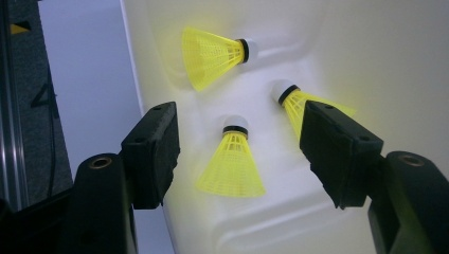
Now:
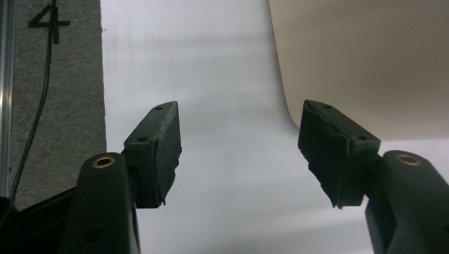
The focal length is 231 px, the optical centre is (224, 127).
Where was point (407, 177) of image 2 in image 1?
on the gripper
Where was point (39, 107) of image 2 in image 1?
[50, 178]
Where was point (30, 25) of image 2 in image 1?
[32, 106]
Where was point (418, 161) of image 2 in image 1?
on the gripper
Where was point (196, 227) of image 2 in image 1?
out of view
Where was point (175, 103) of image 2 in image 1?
on the gripper
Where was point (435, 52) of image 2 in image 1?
hidden
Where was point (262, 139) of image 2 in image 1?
out of view
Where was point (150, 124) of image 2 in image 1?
on the gripper
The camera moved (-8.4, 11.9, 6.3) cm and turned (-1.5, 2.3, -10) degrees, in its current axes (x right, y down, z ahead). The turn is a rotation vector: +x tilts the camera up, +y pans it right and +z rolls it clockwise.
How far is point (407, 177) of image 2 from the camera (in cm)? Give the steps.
Same point in image 1: it moves with the camera, so can't triangulate
Depth: about 6.4 cm
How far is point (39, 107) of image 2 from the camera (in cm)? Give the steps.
Same point in image 1: (50, 178)
Lens distortion: small
With the camera's turn undone = (50, 178) rotated by (1.5, -2.3, 10) degrees = (30, 141)
Parallax in y = 141 - 107 = 34 px
Pixels from centre = 141 - 127 = 14 px
Depth = (focal length * move down - pixels from centre * move ahead) / parallax = (231 * 11.9 - 14 * 6.3) / 34 = (2748.9 - 88.2) / 34 = 2660.7 / 34 = 78.3 cm
